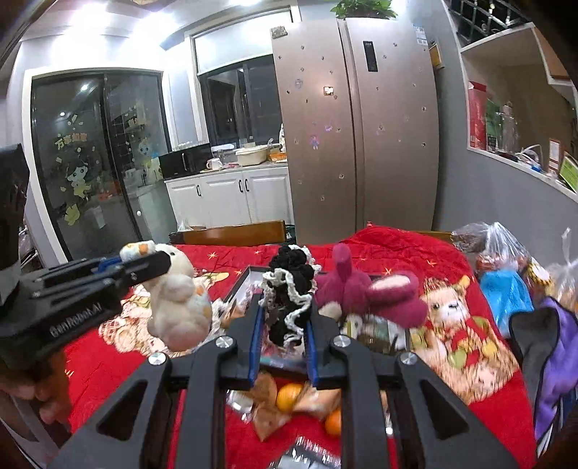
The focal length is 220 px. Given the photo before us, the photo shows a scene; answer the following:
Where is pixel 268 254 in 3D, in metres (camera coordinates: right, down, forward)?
(-0.038, 0.033, 0.567)

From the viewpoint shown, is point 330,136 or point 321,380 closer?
point 321,380

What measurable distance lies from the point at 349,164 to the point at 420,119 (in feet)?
1.63

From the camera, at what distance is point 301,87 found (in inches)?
38.51

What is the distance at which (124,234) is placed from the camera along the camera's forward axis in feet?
5.48

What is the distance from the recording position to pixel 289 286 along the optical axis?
10.0cm

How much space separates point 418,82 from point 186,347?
4.528 ft

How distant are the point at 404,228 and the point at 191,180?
1.79m

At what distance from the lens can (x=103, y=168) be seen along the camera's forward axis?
4.387 ft

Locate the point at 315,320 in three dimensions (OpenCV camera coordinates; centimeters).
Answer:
(1.4, 3.5, 9.4)

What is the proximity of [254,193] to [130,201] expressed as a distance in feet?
3.87

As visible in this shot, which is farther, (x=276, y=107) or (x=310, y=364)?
(x=276, y=107)

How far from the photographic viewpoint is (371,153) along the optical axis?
1.07 metres

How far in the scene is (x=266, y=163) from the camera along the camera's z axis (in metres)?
1.77

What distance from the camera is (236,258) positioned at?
0.57 metres

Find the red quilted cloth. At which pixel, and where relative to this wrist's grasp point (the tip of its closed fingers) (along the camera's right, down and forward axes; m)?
[397,249], offset (0.279, -0.017, 0.361)

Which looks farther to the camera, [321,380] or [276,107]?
[276,107]

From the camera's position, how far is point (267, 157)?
186.9cm
